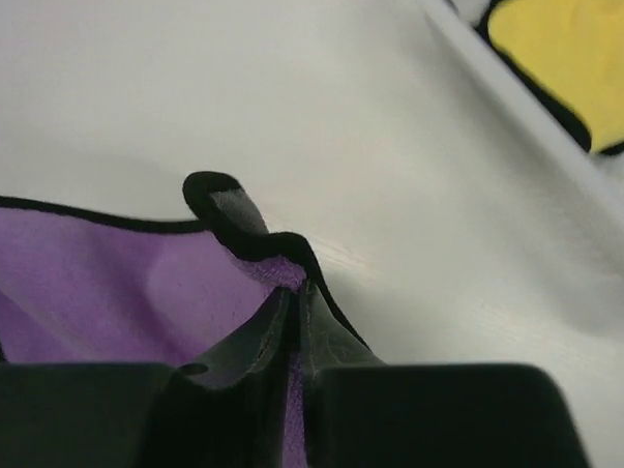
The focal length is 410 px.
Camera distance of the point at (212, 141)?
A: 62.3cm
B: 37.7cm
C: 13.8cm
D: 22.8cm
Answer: B
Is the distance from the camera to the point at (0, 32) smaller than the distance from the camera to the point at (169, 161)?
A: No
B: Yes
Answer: A
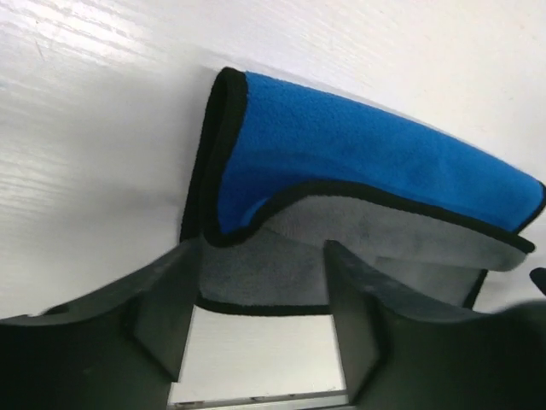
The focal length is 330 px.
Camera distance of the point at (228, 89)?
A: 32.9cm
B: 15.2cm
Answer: B
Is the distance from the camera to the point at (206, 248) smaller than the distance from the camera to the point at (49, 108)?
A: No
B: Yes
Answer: A
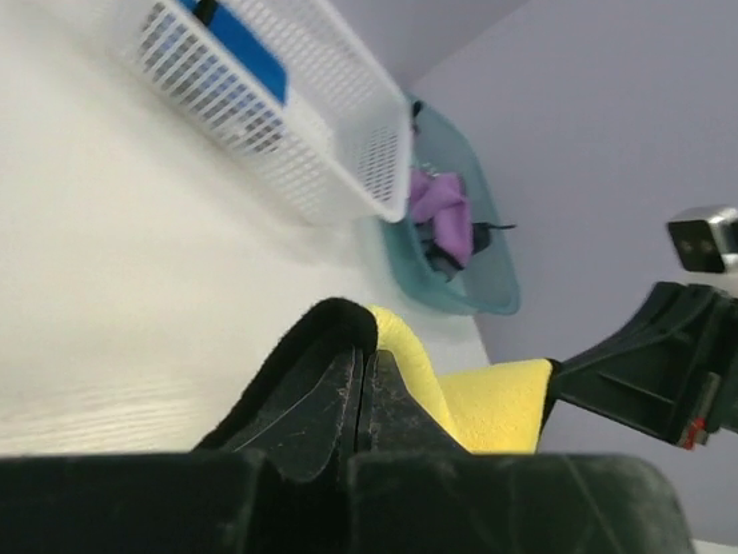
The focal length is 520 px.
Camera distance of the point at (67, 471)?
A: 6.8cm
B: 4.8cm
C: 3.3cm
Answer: C
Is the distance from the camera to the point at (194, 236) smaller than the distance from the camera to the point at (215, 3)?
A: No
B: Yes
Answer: B
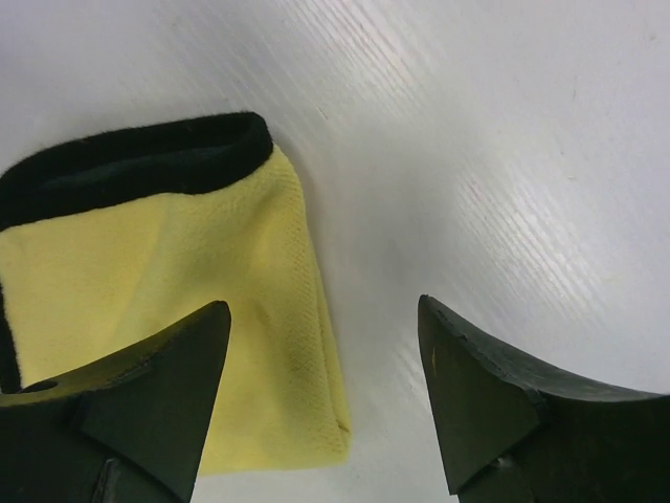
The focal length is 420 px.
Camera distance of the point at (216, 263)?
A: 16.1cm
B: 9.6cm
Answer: A
